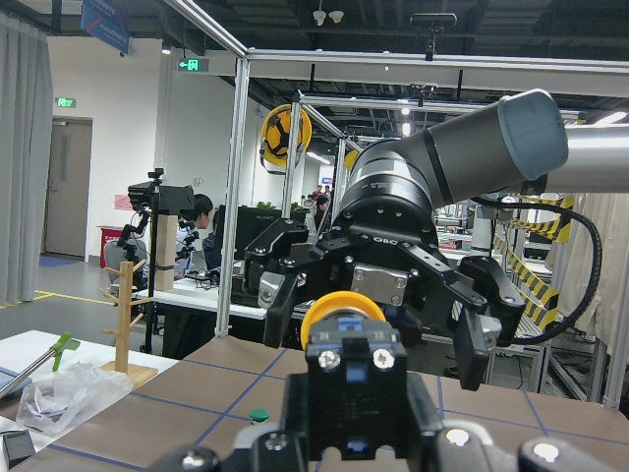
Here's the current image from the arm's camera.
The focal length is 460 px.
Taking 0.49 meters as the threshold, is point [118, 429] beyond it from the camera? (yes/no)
yes

